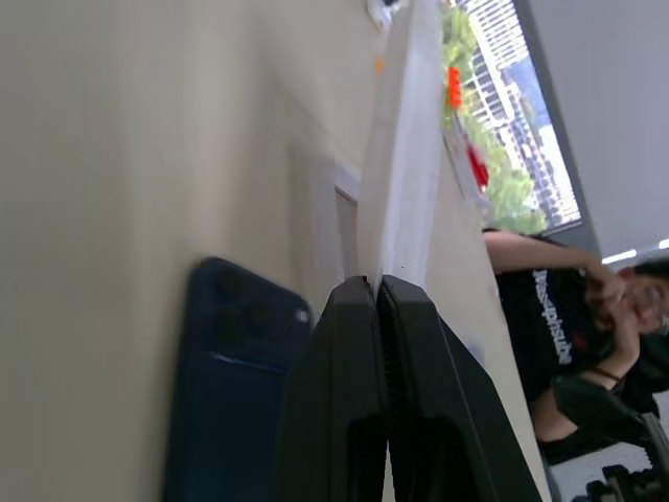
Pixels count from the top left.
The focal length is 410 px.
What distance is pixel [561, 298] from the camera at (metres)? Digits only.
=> 0.941
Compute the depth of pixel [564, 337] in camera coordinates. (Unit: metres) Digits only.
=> 0.929
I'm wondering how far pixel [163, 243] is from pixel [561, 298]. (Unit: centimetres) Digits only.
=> 98.5
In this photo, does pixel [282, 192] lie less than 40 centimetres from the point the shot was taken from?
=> yep
